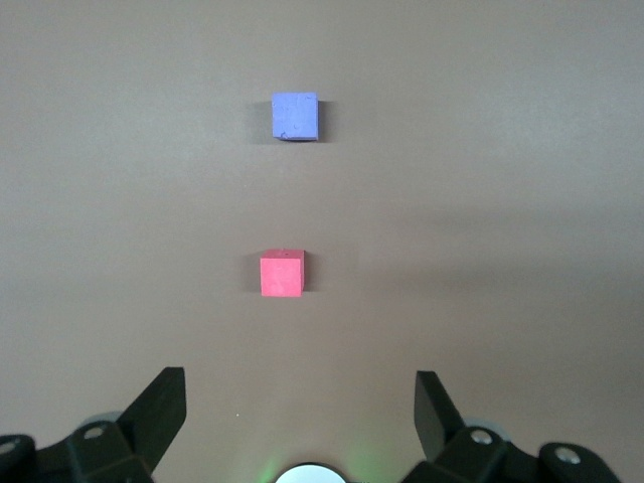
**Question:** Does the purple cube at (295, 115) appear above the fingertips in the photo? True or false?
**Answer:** true

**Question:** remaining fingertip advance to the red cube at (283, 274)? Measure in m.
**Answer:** 0.414m

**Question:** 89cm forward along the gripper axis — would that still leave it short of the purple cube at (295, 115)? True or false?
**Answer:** false

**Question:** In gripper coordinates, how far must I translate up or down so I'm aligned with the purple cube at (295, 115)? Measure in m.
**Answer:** 0.208m up

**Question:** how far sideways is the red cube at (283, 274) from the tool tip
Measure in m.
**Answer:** 0.052m to the left

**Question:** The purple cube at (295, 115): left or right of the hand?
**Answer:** left

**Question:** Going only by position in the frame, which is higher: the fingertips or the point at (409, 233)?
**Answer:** the point at (409, 233)

